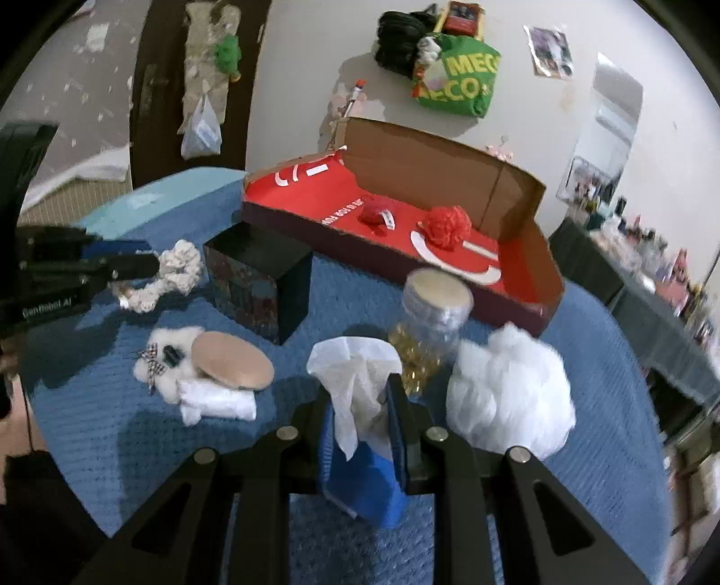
How much further from the lens than the spot at (510,246) is the spot at (529,150)? (Unit: mm)
Answer: About 509 mm.
Find the real distance, not the image one, between the spot at (383,268) and the spot at (203,223). (Unit: mm)
Answer: About 235 mm.
the depth at the spot at (401,286)? (Unit: mm)
Answer: About 267 mm.
The spot at (314,267) and the spot at (306,119): which one is nearer to the camera?
Answer: The spot at (314,267).
how far away is the spot at (383,268) from the camera in this shot
(Unit: mm)
Answer: About 260 mm.
Depth to the spot at (203,223), please. (Unit: mm)
Answer: About 296 mm.
Not the pixel distance, the real one: how far is the spot at (529,150) from the spot at (510,246)? (Unit: mm)
Answer: About 946 mm.
Between the spot at (314,267) and the spot at (306,119), what's the distance? (Unit: mm)
Answer: About 1373 mm.
